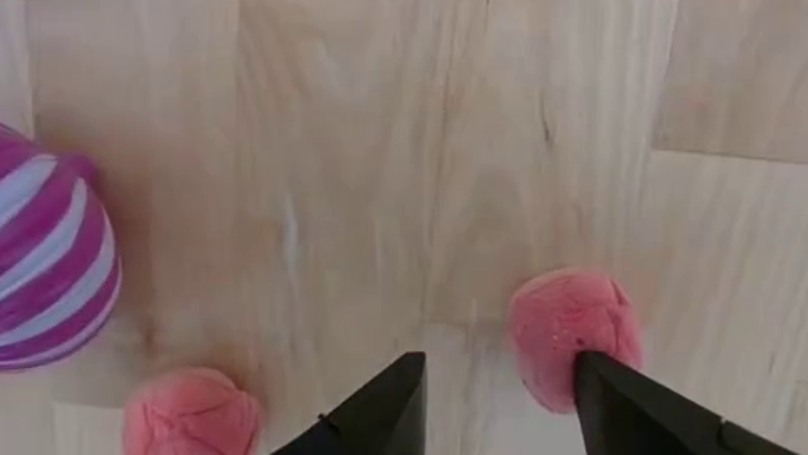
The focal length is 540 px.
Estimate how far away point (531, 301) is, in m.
0.12
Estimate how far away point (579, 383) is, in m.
0.10
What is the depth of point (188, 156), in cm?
12.4
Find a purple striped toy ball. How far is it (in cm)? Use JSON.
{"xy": [14, 243], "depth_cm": 8.9}
